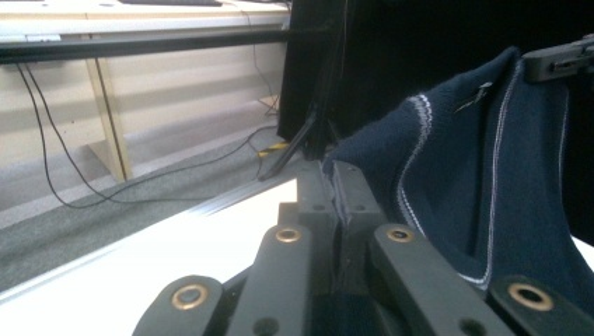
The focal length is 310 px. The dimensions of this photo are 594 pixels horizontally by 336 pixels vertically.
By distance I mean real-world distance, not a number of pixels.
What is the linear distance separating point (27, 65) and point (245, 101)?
96.1cm

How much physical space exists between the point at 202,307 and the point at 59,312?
1.214 feet

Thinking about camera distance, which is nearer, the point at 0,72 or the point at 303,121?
the point at 0,72

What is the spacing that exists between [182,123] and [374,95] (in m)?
1.205

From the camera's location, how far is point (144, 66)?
4.132 ft

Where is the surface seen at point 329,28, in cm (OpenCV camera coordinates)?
(14.2, -61.6, 134.2)

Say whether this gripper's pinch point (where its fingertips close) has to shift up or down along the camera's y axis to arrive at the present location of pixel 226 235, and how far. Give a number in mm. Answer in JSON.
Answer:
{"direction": "down", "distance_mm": 89}

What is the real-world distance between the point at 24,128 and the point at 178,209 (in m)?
0.606

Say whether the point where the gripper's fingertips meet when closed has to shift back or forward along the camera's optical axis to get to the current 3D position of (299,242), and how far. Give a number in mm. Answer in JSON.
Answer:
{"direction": "back", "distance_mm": 45}

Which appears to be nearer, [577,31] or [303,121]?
[577,31]

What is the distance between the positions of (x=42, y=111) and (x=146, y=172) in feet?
1.716

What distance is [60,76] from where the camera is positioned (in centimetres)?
106.0

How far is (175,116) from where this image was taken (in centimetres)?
147.9

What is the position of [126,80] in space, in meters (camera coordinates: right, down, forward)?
(-0.699, -0.357, 1.235)

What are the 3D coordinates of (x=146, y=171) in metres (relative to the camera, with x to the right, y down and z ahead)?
(-0.757, 0.018, 1.516)

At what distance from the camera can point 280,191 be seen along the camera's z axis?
0.525 metres

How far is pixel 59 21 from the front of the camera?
3.227 feet

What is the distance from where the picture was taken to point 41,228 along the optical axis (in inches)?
45.60

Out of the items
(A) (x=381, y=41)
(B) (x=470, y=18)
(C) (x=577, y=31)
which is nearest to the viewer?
(C) (x=577, y=31)

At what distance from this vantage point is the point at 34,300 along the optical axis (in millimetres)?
321

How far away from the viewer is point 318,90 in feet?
4.964

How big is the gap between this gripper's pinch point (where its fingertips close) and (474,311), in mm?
69

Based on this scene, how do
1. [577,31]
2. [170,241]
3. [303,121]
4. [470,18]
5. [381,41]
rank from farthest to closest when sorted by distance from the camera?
[303,121]
[381,41]
[470,18]
[577,31]
[170,241]

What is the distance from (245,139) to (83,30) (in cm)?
99.5

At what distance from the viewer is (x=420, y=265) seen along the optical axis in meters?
0.061

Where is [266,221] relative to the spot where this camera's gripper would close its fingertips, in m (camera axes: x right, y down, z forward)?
(-0.056, 0.074, 0.346)

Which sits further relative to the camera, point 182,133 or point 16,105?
point 182,133
